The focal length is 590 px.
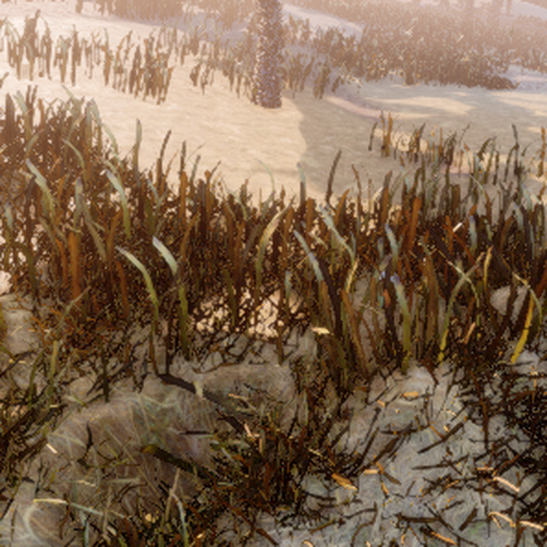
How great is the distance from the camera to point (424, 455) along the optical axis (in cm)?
464

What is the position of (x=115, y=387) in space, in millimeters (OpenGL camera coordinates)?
(-1279, -915, -5415)

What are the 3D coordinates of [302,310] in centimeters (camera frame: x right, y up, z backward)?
(37, -37, -665)

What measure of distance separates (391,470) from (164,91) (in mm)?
11661

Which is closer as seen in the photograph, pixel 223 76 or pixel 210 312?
pixel 210 312

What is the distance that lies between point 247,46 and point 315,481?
1824cm

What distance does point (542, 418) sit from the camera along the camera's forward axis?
5.18 m

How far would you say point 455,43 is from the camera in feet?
117

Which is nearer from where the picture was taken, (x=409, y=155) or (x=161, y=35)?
(x=409, y=155)

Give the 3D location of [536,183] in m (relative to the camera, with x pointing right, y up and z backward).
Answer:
(5.78, 1.97, -12.05)

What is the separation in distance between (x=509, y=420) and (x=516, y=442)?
19 centimetres

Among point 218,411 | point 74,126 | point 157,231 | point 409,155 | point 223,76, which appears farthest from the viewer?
point 223,76

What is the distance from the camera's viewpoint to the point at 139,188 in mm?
8451

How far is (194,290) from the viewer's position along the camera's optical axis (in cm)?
742

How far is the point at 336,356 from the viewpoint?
574 cm

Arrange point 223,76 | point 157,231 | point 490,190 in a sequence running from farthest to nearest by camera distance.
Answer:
point 223,76 > point 490,190 > point 157,231

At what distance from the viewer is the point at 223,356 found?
6.17 metres

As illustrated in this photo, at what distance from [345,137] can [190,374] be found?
10.1m

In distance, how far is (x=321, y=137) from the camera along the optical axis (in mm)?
14343

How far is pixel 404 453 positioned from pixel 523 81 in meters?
27.1

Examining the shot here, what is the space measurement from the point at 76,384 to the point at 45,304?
133cm

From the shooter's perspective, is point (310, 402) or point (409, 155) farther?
point (409, 155)

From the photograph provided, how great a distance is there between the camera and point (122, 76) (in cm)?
1547
